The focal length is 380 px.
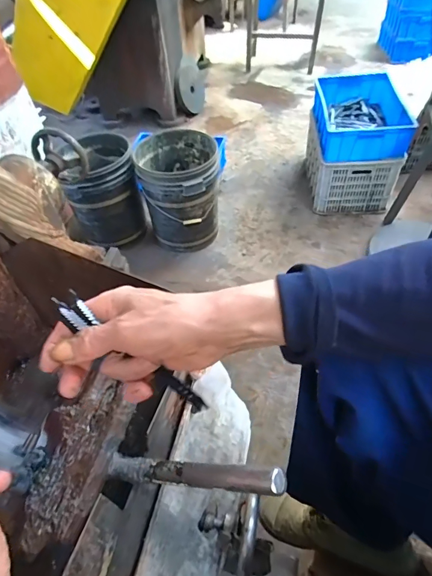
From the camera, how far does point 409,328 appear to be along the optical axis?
0.280 meters

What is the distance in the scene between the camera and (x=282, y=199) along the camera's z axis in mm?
2074

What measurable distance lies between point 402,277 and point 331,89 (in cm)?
204.7

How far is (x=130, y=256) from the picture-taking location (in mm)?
1930

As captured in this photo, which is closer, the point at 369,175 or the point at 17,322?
the point at 17,322

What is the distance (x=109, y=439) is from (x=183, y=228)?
1434 mm

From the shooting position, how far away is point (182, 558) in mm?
417

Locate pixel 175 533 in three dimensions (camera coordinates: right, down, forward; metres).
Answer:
(-0.046, 0.276, 0.407)

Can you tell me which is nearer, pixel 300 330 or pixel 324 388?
pixel 300 330

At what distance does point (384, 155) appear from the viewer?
178.1 cm

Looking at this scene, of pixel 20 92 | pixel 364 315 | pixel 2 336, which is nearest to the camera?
pixel 364 315

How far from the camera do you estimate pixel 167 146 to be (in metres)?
1.805

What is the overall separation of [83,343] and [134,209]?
1.575 m

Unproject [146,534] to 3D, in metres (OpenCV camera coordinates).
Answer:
(-0.073, 0.260, 0.379)

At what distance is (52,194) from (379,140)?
1.504 meters

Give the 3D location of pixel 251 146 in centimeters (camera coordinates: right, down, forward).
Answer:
(22.6, -89.8, 247.9)

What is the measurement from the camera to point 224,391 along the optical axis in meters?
0.556

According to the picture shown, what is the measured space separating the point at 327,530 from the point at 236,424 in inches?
8.54

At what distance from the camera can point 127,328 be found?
0.269 meters

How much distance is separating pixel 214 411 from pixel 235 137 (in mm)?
2299

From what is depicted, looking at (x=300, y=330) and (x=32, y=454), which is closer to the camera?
(x=300, y=330)

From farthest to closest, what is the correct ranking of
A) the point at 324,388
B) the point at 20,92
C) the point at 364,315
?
the point at 20,92 > the point at 324,388 > the point at 364,315

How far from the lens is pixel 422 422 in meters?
0.316
